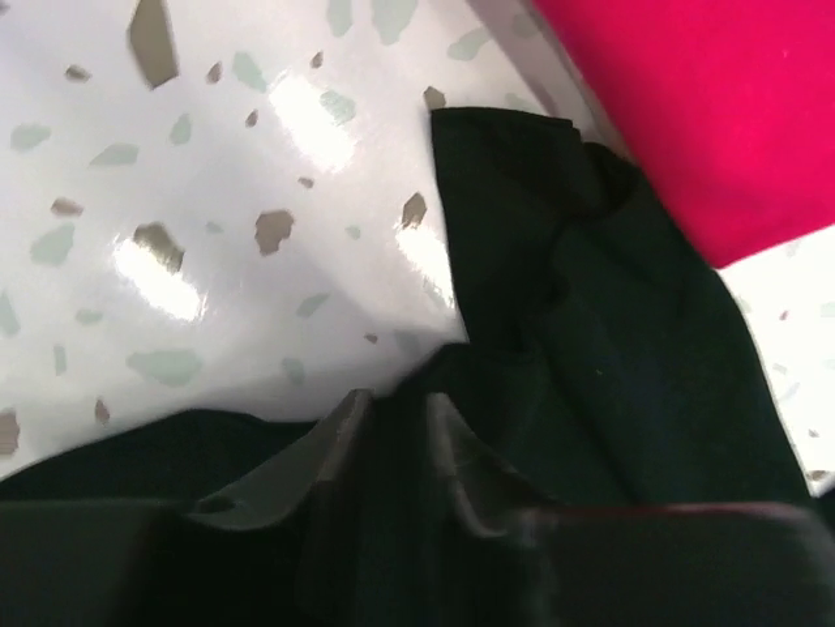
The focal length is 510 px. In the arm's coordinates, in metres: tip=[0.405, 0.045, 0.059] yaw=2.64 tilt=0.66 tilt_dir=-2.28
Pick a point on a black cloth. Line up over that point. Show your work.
Black cloth: pixel (607, 372)
Where the gripper would land: (383, 358)
Offset right in the image ≈ 0.083 m
Offset up in the image ≈ -0.004 m
Image right, in the arm's axes = (cos(yaw), sin(yaw)) = (cos(2.64), sin(2.64)) = (-0.877, 0.481)
Image up, in the arm's axes = (-sin(yaw), cos(yaw)) = (-0.481, -0.877)
Move = offset right × image right + offset up × image up = 0.083 × (-0.877, 0.481) + (-0.004) × (-0.481, -0.877) = (-0.071, 0.043) m
New position = tip + move = (0.405, 0.045) + (-0.071, 0.043) = (0.334, 0.088) m
Distance to move = √((-0.071)² + 0.043²) = 0.083 m
Lined up before moving (within 0.02 m)? 0.083 ≥ 0.02, so no
